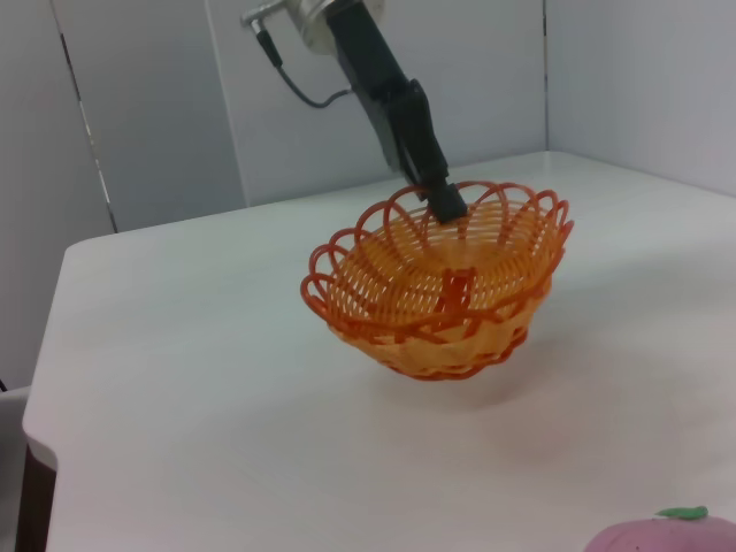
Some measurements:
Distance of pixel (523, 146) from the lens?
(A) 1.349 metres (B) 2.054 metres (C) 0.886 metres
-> C
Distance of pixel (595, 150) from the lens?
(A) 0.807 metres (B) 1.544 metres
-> A
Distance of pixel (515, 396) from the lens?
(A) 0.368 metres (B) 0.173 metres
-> A
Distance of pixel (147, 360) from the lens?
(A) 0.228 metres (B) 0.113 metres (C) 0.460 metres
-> C
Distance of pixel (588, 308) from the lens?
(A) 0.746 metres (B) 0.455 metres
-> B
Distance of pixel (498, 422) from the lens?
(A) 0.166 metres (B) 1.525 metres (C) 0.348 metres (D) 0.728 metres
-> C
